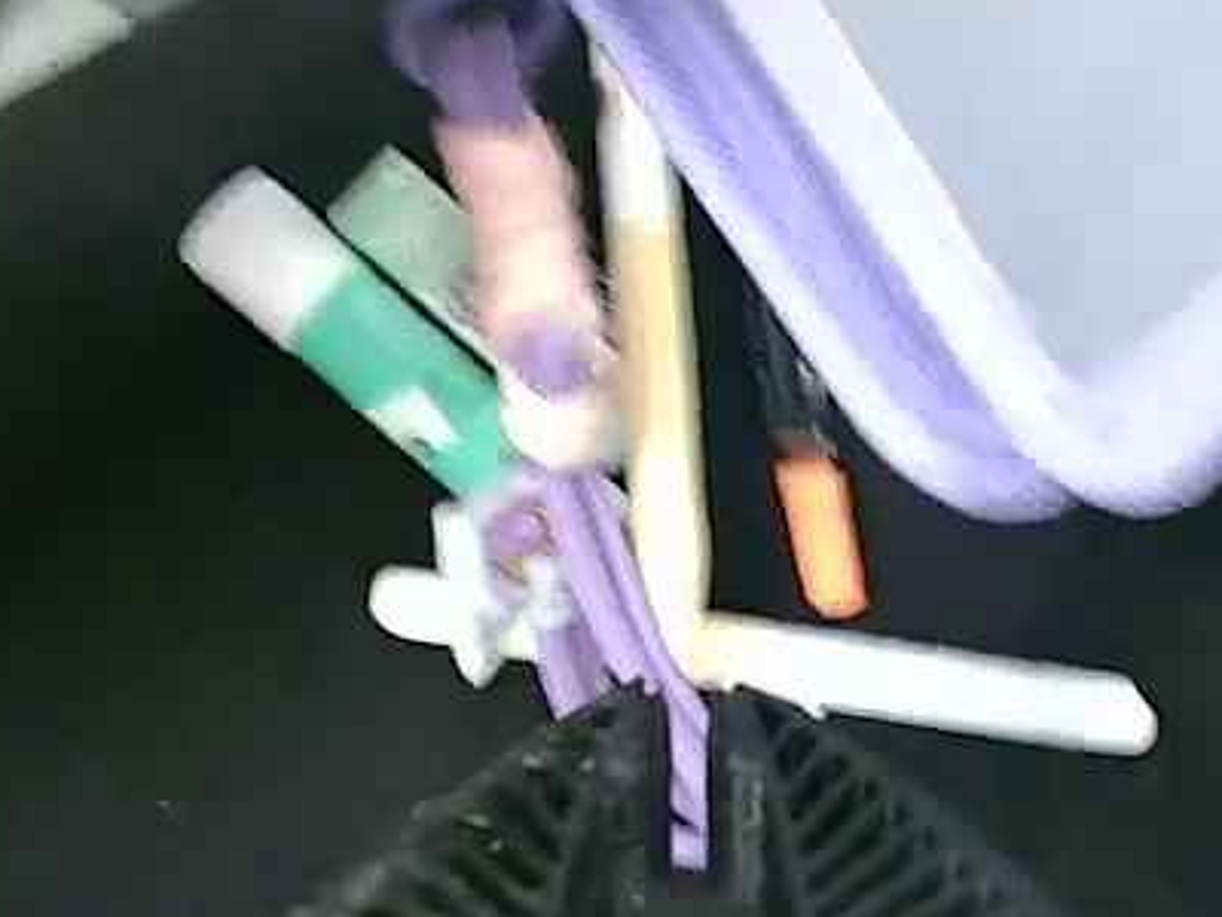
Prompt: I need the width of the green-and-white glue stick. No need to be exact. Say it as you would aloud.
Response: Two centimetres.

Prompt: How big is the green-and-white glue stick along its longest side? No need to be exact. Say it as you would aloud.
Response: Six centimetres.

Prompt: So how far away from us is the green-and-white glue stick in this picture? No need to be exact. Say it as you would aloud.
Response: Twenty-three centimetres.

